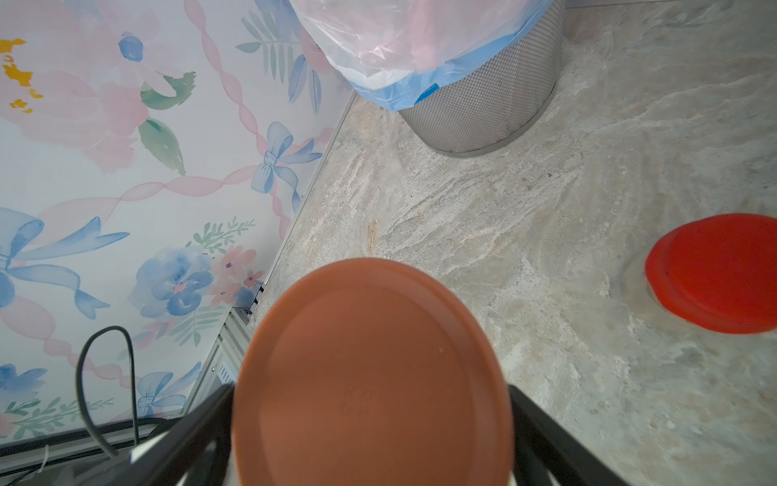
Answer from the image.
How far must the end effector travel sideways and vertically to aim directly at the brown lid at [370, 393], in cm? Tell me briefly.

The offset is 0.1 centimetres to the left and 2.0 centimetres up.

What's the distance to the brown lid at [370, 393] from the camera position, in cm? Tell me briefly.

That's 7.5 centimetres.

